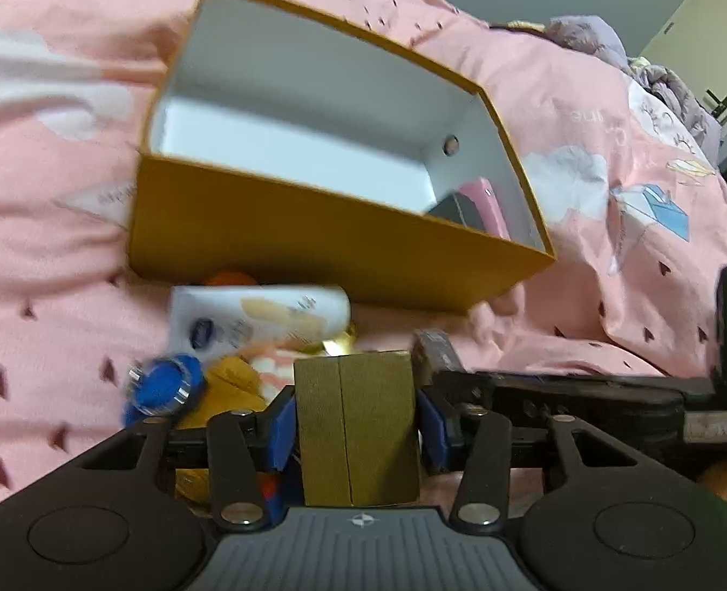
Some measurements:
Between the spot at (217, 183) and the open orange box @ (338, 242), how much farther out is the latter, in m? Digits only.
0.057
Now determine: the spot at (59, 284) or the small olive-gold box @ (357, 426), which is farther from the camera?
spot at (59, 284)
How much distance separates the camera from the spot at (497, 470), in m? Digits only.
0.072
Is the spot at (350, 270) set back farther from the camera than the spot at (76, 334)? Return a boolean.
True
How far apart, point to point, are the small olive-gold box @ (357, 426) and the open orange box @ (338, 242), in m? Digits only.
0.121
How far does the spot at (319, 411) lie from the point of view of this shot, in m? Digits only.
0.126
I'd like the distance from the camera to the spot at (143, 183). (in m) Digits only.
0.154
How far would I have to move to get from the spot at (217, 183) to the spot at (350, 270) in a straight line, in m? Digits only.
0.113
